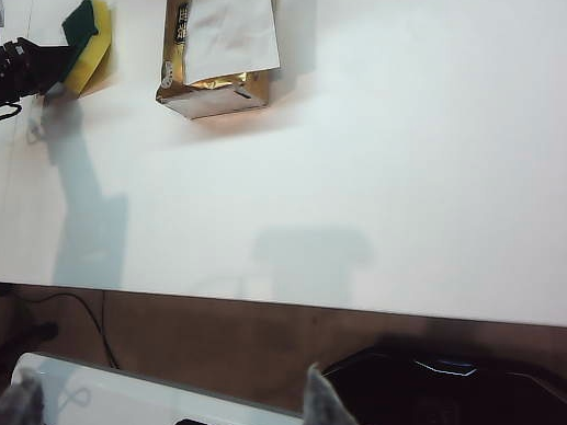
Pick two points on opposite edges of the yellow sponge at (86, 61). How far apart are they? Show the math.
Real size ≈ 12.1 cm
Edges: (76, 94), (106, 4)
Size in pixels = √((106 − 76)² + (94 − 4)²) = 95 px
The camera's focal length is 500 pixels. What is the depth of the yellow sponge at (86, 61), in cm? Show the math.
Depth = focal length × real size ÷ size in pixels = 500 × 12.1 ÷ 95 = 63.7 cm
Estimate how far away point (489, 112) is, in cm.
34.0
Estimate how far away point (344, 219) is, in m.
0.39
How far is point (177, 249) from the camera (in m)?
0.50
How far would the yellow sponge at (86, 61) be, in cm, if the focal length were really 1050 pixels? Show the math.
Depth = focal length × real size ÷ size in pixels = 1050 × 12.1 ÷ 95 = 133.7 cm
